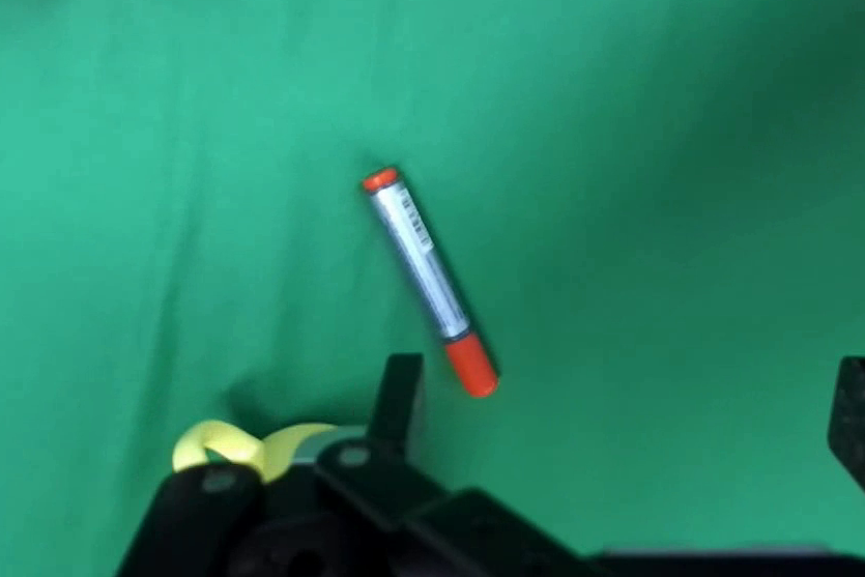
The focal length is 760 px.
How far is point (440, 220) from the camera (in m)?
0.383
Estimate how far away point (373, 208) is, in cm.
37.5
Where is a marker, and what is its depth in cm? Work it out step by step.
Pixel: (392, 201)
Endpoints: (377, 172), (488, 394)
Apparent span = √((488 - 377)² + (394 - 172)²) = 248 px
Actual span ≈ 12.8 cm
Distance = focal length · actual span / apparent span = 760 · 12.8 / 248 = 39.2 cm
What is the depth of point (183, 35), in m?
0.341
